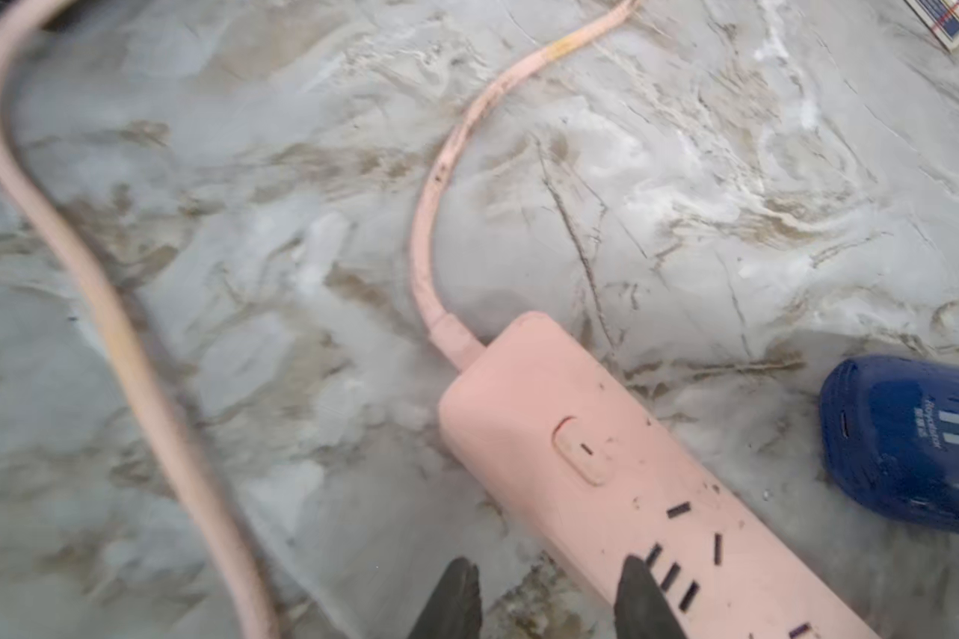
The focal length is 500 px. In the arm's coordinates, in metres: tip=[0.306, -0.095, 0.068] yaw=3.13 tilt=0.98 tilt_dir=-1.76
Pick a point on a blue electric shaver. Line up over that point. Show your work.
Blue electric shaver: at (927, 445)
Spot straight below the gripper: (499, 581)
Error right in the image ≈ 0.133 m
Error up in the image ≈ 0.037 m
Image right, in the arm's axes = (cos(yaw), sin(yaw)) = (cos(3.13), sin(3.13)) = (-1.000, 0.012)
Image up, in the arm's axes = (-sin(yaw), cos(yaw)) = (-0.012, -1.000)
Move = error right × image right + error up × image up = 0.133 × (-1.000, 0.012) + 0.037 × (-0.012, -1.000) = (-0.133, -0.035) m
Target = tip + move = (0.306, -0.095) + (-0.133, -0.035) = (0.173, -0.130) m
Distance to move = √((-0.133)² + (-0.035)²) = 0.138 m
Lined up before moving (within 0.02 m)? 0.138 ≥ 0.02, so no
